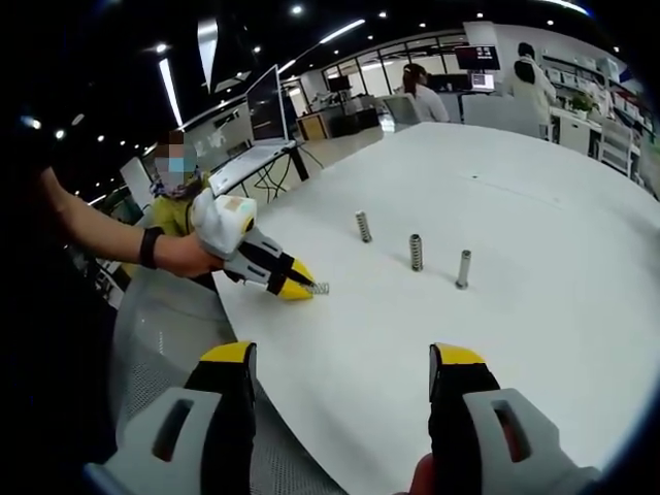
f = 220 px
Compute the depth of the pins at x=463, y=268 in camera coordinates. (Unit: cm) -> Its depth is about 22.7 centimetres.
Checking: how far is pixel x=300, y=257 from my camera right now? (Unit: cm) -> That's 39.5 centimetres.
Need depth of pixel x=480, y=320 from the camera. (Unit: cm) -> Roughly 20.8 centimetres.
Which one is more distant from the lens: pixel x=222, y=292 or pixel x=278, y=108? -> Pixel x=278, y=108 is the farther one.
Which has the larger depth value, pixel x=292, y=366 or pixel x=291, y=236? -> I'd go with pixel x=291, y=236.
